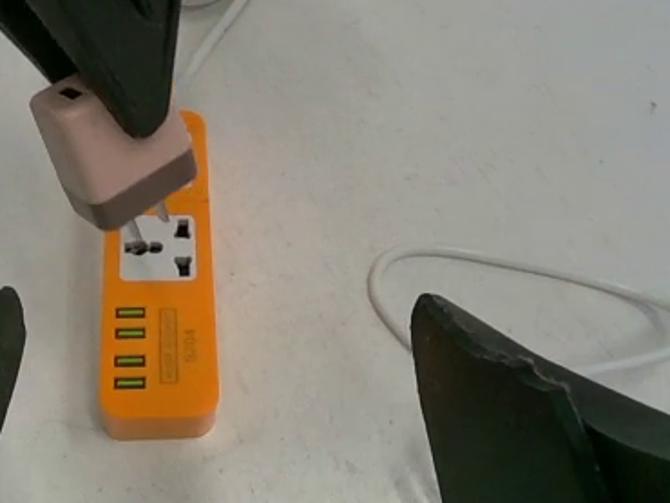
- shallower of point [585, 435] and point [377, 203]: point [585, 435]
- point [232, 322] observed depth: 33.9 centimeters
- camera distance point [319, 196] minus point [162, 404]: 10.5 centimeters
